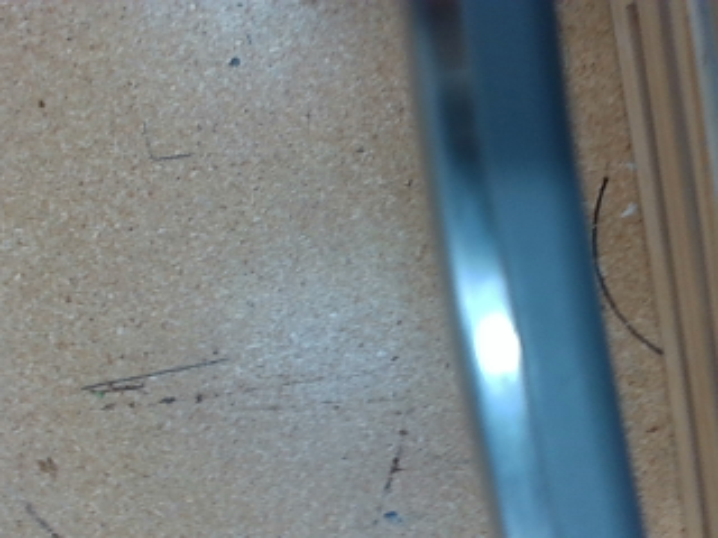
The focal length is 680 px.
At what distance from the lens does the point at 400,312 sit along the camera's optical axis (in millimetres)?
280

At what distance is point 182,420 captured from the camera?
0.932ft

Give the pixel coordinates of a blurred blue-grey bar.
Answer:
(512,292)

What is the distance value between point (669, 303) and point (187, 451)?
0.665ft

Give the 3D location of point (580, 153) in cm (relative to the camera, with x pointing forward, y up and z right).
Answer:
(27.5, 4.5, 8.4)

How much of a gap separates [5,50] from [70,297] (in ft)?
0.328

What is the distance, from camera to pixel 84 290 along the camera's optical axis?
0.279 m

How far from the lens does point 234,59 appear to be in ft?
0.890

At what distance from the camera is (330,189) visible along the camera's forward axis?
276 millimetres

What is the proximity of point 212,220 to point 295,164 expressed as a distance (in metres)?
0.040

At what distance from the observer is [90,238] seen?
277mm

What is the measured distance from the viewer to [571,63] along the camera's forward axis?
0.890ft

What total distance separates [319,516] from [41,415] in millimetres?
122

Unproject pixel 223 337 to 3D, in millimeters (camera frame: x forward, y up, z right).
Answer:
(281, -29, -60)

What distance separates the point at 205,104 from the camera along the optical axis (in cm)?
27.3
